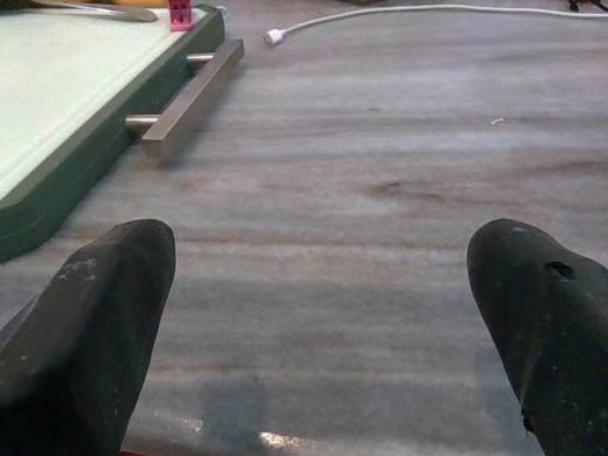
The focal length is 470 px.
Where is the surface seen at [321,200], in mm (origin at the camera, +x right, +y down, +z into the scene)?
(8, -12, 203)

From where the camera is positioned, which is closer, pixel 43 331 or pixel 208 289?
pixel 43 331

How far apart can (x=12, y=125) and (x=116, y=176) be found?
0.191 ft

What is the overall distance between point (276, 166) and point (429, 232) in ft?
0.263

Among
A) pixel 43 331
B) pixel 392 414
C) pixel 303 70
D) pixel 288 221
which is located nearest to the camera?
pixel 43 331

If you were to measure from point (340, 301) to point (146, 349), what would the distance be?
0.083 m

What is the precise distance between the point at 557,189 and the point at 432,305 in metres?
0.091

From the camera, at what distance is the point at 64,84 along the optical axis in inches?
10.34

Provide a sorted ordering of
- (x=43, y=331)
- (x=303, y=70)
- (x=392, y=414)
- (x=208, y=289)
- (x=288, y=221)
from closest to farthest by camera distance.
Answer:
(x=43, y=331) → (x=392, y=414) → (x=208, y=289) → (x=288, y=221) → (x=303, y=70)

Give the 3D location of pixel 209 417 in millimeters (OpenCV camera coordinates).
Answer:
(-26, 53, 131)

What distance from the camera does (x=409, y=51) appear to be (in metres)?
0.335

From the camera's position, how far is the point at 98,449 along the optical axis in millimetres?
66

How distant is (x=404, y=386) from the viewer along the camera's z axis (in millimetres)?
135

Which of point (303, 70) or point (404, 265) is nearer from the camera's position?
point (404, 265)

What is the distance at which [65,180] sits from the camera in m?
0.197

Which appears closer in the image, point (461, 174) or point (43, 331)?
point (43, 331)

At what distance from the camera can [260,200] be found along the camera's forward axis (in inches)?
8.05

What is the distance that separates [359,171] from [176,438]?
0.450ft

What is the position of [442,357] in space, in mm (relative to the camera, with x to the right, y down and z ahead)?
(41, 39, 141)

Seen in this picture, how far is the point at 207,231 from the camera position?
19.0 centimetres

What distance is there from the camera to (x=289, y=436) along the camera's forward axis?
4.96 inches

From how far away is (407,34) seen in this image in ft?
1.196

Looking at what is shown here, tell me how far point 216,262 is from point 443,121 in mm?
149
